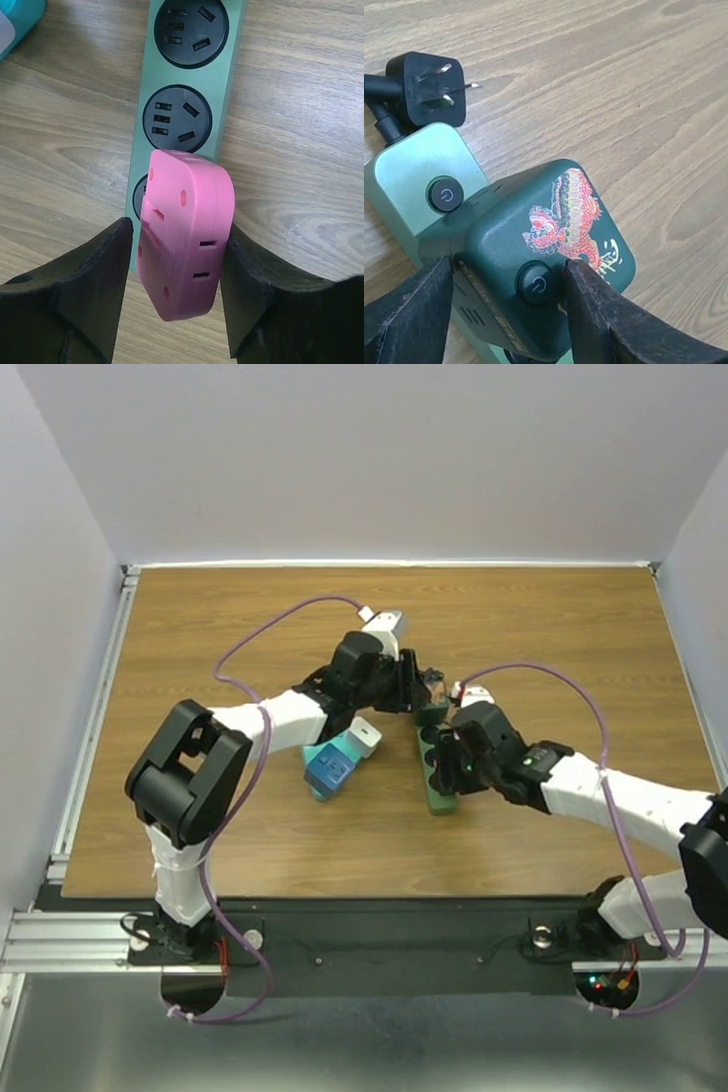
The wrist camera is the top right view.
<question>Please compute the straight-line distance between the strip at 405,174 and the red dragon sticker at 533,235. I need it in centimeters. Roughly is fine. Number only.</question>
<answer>7</answer>
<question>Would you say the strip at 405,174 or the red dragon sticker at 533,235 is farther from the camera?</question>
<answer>strip</answer>
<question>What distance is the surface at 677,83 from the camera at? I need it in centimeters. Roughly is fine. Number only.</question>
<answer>33</answer>
